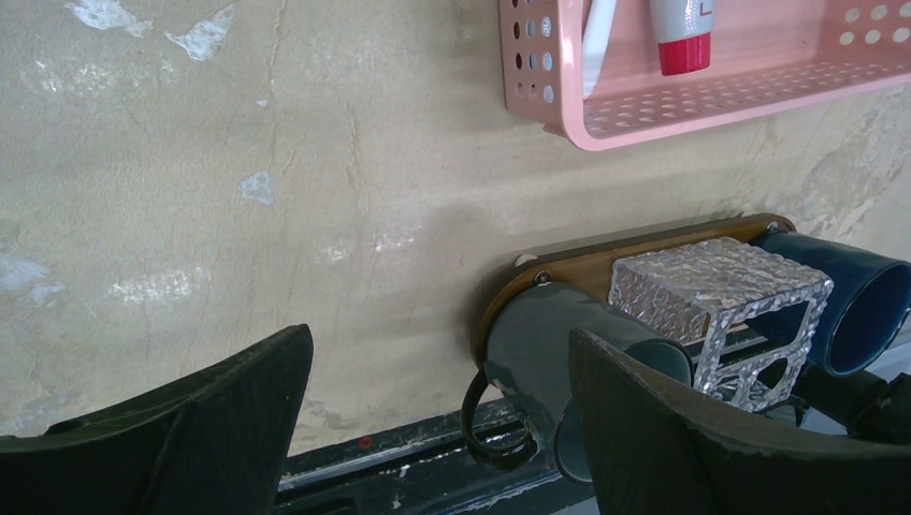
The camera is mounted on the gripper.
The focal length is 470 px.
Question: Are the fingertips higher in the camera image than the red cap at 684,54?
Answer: no

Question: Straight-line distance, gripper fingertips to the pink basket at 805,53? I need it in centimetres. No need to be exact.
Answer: 38 cm

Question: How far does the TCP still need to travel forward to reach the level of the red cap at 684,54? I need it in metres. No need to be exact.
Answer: 0.19 m

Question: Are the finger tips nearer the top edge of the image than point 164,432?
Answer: yes

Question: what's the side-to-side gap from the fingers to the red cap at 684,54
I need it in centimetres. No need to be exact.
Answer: 14 cm to the right

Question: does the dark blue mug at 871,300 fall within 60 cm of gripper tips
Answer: yes

